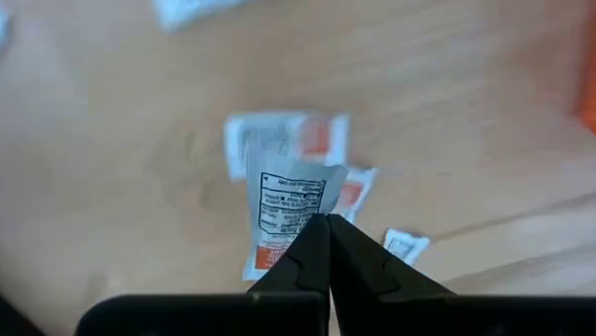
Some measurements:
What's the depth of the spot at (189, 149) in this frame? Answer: Approximately 163 mm.
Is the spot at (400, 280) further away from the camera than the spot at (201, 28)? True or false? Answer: False.
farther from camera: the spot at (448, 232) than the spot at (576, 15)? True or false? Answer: True.
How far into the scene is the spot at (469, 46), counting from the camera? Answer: It's 153 mm away.
